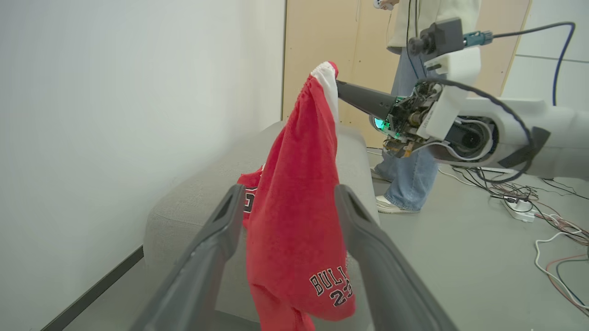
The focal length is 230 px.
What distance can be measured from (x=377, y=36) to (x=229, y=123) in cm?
141.4

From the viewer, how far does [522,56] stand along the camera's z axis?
166.1 cm

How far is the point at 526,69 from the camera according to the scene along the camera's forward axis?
168.5 centimetres

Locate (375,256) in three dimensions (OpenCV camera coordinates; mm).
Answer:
(27, 27, 75)

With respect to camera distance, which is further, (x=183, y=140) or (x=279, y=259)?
(x=183, y=140)

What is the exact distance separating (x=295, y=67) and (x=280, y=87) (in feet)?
0.718

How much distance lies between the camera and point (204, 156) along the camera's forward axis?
111.9 cm

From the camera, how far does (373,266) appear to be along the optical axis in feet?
0.242

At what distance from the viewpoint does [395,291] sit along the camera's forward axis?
2.45 inches

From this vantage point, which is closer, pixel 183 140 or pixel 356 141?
pixel 183 140

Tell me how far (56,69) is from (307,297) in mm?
741

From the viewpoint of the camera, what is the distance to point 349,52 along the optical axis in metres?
1.846

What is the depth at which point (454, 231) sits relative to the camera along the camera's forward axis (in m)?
1.052

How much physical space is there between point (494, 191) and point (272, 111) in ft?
5.755

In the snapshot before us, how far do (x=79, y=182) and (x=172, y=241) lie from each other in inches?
13.66

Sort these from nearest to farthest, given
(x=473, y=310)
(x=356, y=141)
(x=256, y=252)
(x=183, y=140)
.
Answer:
(x=256, y=252), (x=473, y=310), (x=183, y=140), (x=356, y=141)

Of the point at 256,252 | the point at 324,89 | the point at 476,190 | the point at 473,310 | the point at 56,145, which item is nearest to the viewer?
the point at 324,89

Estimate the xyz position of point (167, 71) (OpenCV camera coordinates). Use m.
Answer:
(-0.469, -0.385, 0.803)

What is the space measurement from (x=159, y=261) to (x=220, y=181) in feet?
0.794

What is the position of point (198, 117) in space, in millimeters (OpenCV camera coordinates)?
(-445, -270, 1017)

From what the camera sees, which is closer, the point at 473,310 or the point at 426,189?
the point at 473,310

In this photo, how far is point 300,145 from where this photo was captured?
244 millimetres

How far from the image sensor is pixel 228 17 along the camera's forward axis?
1.081 m
